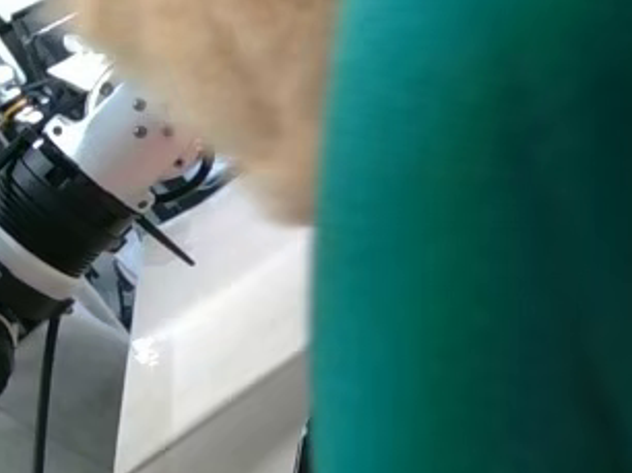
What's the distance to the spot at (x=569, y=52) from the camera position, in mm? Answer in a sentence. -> The spot at (x=569, y=52) has a depth from the camera of 58 mm.
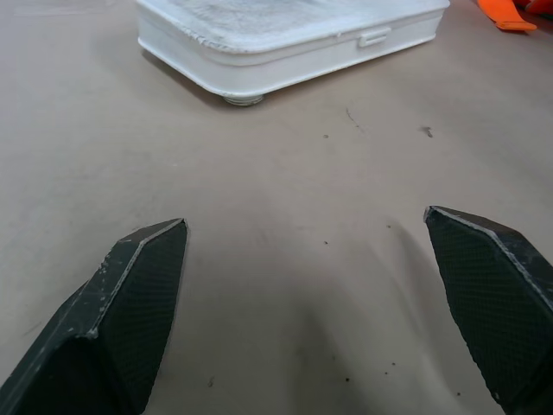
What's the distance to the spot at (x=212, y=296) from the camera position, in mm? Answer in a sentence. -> The spot at (x=212, y=296) has a depth from the camera of 98 mm.
